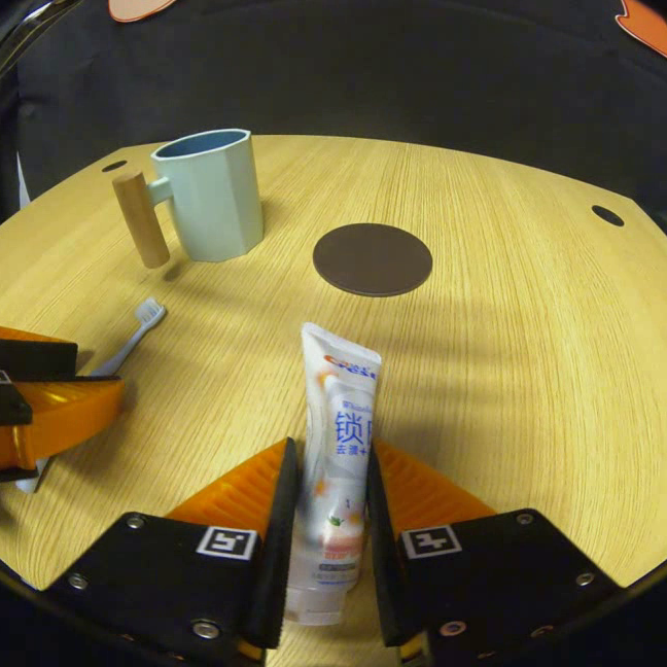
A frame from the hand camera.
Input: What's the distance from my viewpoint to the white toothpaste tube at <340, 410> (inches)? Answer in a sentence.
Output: The distance from the camera to the white toothpaste tube at <340, 410> is 5.0 in.
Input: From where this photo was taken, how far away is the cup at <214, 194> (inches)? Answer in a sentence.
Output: The camera sees the cup at <214, 194> at a depth of 7.8 in.
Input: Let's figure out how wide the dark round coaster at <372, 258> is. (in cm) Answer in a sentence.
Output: The dark round coaster at <372, 258> measures 8.9 cm across.
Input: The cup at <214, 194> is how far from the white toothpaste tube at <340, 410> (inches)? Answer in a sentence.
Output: Taking depth into account, the white toothpaste tube at <340, 410> and the cup at <214, 194> are 6.7 in apart.
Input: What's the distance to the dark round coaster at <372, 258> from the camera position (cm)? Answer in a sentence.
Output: Seen from the camera, the dark round coaster at <372, 258> lies at a depth of 23.7 cm.
